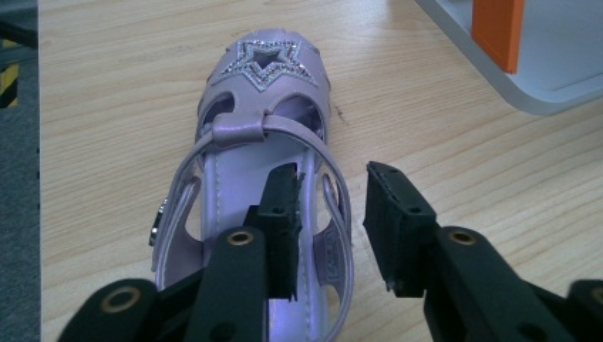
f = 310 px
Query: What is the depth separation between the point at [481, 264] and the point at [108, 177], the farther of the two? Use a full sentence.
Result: The offset in depth of the point at [108, 177] relative to the point at [481, 264] is 10.7 centimeters.
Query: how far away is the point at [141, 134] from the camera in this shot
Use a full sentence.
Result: The z-distance from the camera to the point at [141, 134] is 18.0 centimeters.
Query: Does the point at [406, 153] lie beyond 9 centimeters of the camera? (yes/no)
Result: Yes
